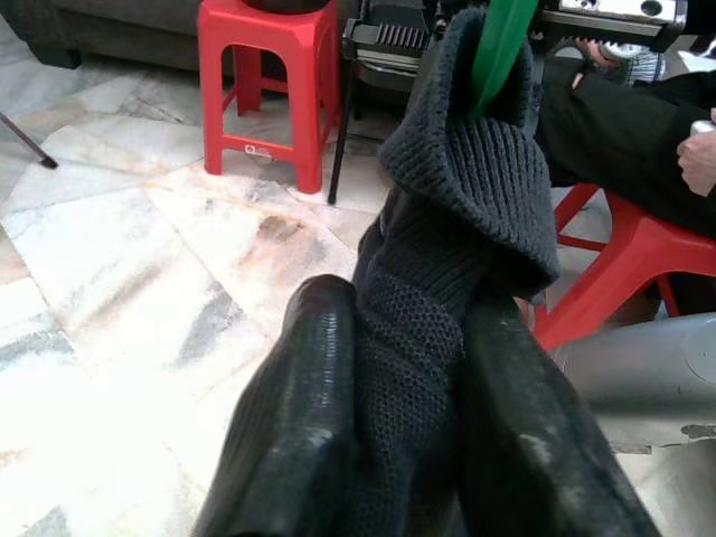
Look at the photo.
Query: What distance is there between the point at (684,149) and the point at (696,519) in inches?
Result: 29.8
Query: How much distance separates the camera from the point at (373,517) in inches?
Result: 2.4
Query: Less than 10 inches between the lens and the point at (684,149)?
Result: no
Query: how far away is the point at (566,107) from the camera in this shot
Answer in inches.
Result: 27.2
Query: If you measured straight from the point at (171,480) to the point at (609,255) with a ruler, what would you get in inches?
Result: 33.8
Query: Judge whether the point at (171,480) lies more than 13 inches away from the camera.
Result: yes
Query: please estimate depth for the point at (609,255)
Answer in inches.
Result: 30.2
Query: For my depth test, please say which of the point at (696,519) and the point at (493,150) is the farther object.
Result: point at (696,519)
